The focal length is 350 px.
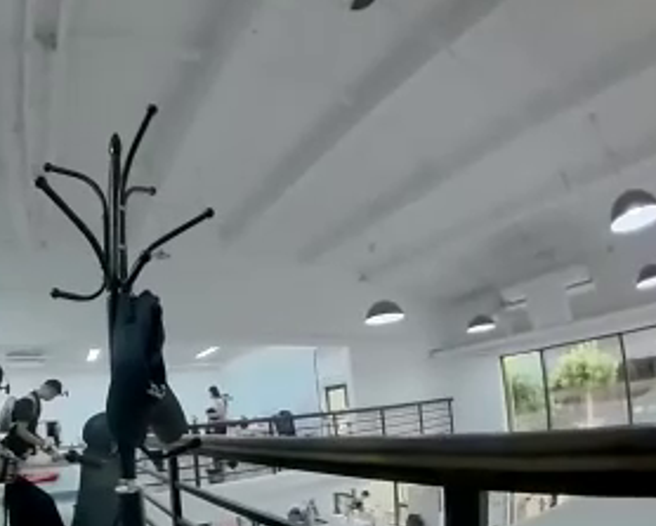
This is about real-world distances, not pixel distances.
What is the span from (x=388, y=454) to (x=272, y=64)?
3.045 metres

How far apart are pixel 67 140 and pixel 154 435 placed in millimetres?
3127

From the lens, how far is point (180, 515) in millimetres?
1270

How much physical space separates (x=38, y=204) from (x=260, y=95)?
233.7 centimetres

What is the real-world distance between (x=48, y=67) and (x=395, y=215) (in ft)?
13.300

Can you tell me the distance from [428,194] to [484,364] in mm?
3753

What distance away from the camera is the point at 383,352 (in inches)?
234.26

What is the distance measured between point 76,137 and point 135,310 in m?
2.994

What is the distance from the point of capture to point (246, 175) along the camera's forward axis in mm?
4040

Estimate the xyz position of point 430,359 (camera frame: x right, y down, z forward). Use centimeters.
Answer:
(183.2, 157.9, 637.0)

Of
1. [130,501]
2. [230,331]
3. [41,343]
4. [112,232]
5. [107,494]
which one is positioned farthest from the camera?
[230,331]

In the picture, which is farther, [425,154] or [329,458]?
[425,154]

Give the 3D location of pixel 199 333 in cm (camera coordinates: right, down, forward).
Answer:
(-163.5, 87.1, 441.3)

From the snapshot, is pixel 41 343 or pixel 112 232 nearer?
pixel 112 232

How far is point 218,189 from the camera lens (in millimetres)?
4081

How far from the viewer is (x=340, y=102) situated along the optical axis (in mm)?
3491

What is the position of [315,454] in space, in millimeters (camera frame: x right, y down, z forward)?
(-7, 392, 693)

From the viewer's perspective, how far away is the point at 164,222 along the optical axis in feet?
13.621

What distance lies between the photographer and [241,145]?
3617 millimetres

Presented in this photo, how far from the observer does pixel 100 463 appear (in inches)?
40.71

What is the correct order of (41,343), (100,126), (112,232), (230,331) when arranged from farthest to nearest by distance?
(230,331) → (41,343) → (100,126) → (112,232)

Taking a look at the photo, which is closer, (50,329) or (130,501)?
(130,501)

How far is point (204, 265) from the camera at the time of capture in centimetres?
460.3
